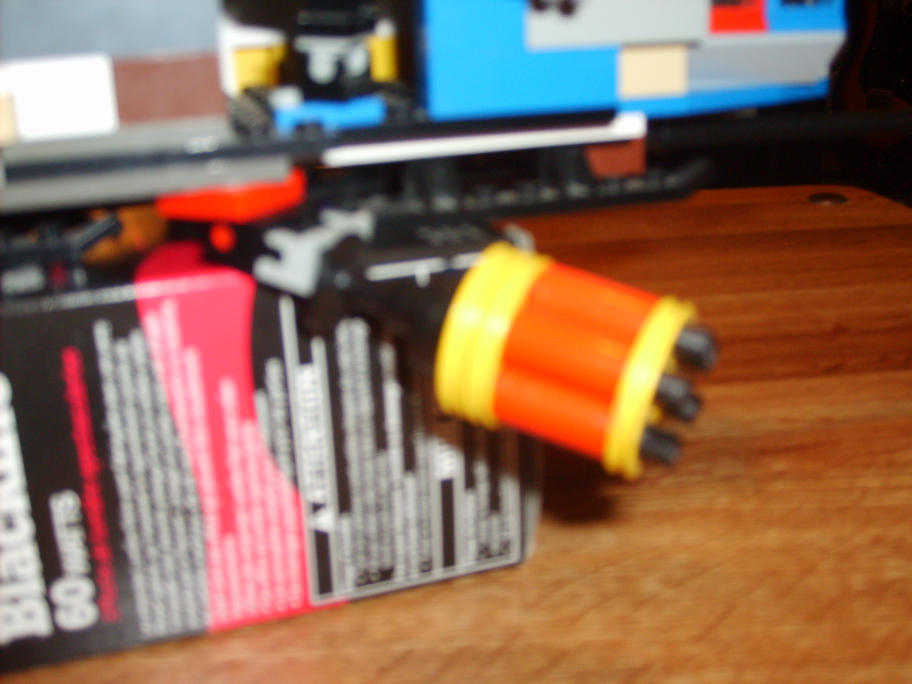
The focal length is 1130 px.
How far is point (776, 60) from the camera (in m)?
0.181
